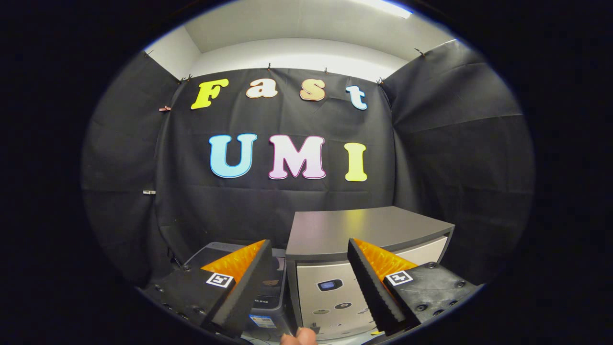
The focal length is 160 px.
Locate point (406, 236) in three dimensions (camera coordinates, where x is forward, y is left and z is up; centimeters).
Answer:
(25.1, -19.3, -13.3)

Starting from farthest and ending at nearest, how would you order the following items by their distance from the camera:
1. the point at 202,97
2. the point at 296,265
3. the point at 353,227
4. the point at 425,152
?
the point at 202,97 → the point at 425,152 → the point at 353,227 → the point at 296,265

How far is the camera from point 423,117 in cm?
70.8

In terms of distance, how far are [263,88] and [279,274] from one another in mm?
1284

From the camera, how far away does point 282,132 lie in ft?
3.164

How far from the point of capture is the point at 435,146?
26.50 inches

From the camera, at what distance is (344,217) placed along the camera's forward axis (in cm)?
45.6

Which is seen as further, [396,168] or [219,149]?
[396,168]

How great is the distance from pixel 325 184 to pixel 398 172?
555 mm

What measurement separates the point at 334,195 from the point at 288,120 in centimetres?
65.1

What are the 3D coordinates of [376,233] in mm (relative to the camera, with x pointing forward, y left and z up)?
(301, -145, -135)

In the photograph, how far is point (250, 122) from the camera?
3.023 feet

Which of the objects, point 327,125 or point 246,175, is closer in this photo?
point 246,175

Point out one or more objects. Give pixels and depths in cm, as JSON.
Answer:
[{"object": "dark grey bin-like appliance", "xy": [267, 287], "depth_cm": 38.2}]

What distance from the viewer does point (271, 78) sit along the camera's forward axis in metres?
0.963

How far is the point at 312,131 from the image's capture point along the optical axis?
1.005m

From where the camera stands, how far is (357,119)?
3.522 ft

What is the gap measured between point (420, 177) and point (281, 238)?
1.012 m
